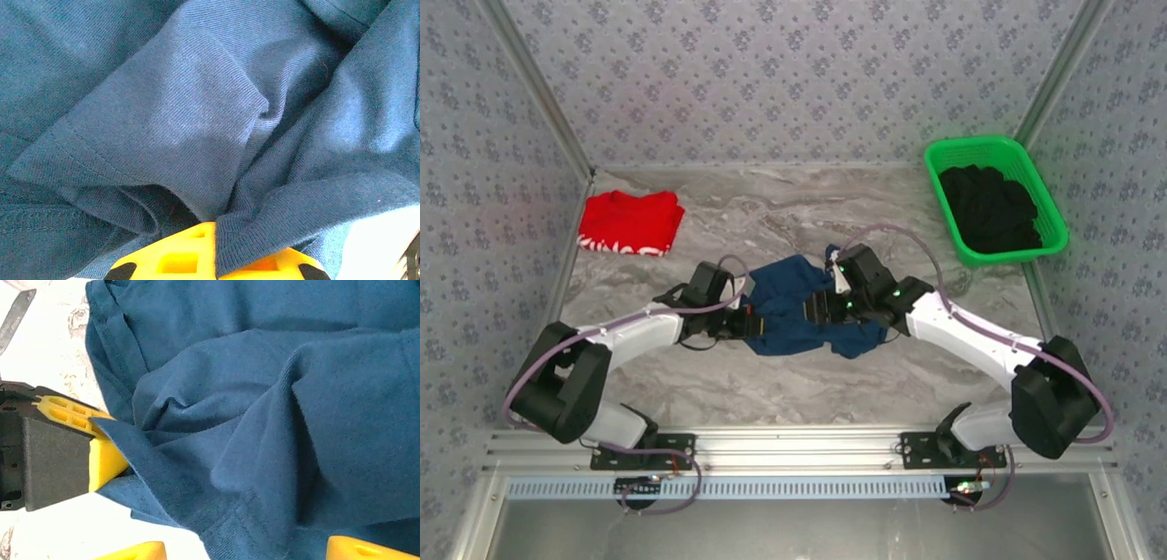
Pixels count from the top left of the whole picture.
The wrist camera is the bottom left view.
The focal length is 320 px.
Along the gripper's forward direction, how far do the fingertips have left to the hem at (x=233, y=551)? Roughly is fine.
Around 2 centimeters.
